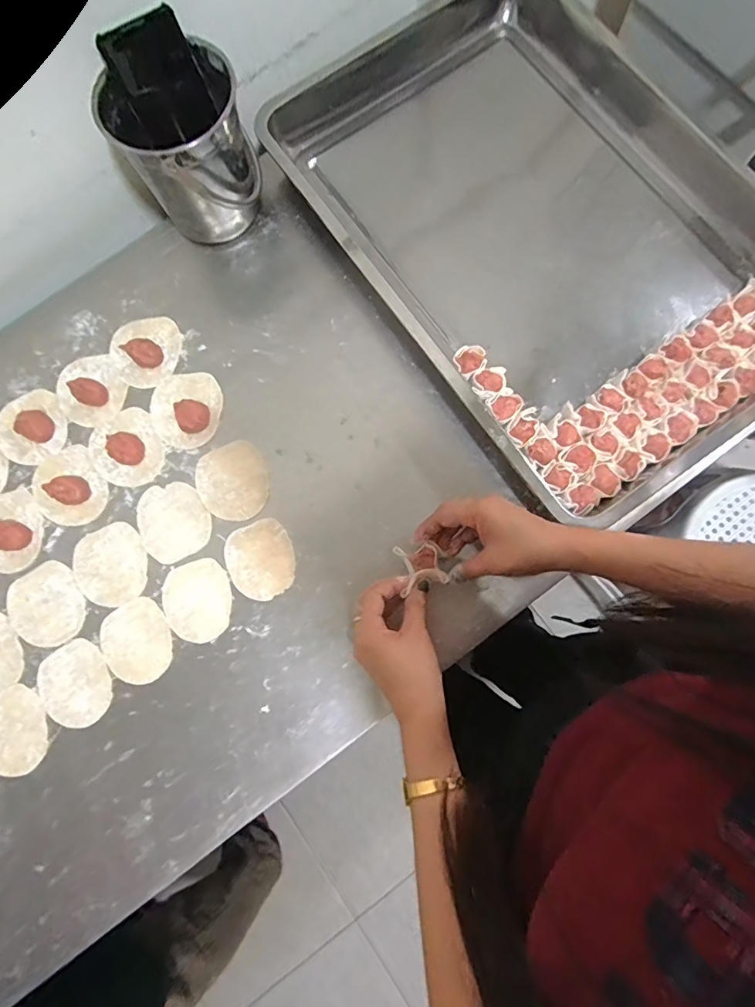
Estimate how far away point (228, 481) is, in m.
0.512
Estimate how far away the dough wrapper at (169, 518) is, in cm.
51.3
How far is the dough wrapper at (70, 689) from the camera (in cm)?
48.3
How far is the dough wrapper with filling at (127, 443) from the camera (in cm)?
51.6
